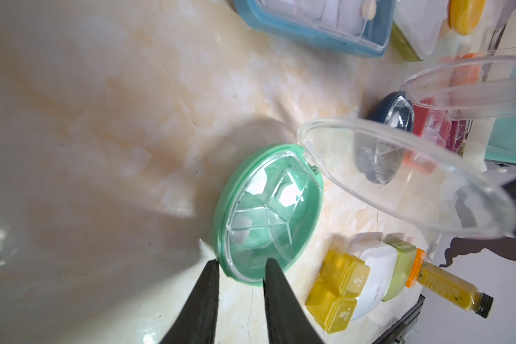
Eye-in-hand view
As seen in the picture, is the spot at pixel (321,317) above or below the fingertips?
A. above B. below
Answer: B
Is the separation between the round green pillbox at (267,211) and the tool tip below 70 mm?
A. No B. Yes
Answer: B
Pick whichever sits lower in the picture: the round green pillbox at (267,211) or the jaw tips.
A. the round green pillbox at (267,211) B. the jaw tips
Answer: B
